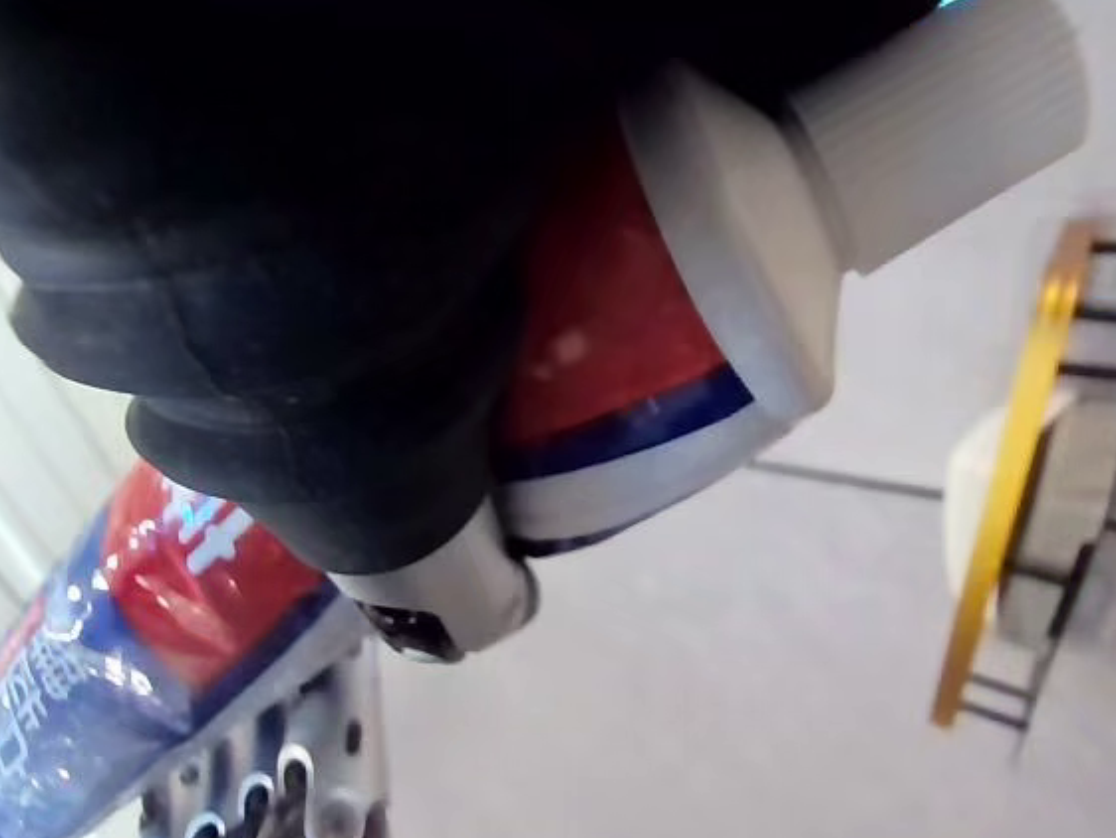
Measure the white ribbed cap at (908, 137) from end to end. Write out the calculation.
Physical span ~ 3.2 cm
Opposite edges: (819, 191), (1073, 38)
Span in the image = sqrt((1073 - 819)**2 + (191 - 38)**2) = 297 px
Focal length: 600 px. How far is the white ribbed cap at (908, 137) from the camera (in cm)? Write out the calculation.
Distance = focal length * physical span / span in the image = 600 * 3.2 / 297 = 6.5 cm
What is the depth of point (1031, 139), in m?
0.07
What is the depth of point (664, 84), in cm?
6.1
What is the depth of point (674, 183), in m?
0.06
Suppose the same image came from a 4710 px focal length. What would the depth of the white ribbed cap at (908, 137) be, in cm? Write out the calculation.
Distance = focal length * physical span / span in the image = 4710 * 3.2 / 297 = 50.7 cm
